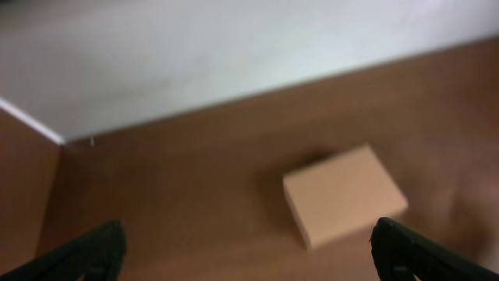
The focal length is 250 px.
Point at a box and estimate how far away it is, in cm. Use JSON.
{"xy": [343, 196], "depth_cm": 48.9}
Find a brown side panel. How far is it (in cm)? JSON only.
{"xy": [23, 187], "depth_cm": 64.1}
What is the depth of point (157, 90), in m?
0.720
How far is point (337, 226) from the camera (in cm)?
46.4
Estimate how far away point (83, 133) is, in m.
0.809
